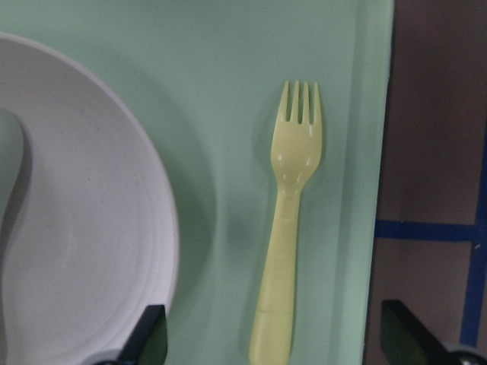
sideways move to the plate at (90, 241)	4 in left.
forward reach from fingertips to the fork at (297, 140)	1 in.
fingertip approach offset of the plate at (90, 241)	1 in.
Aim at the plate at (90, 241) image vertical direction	Up.
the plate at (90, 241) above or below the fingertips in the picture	Above.
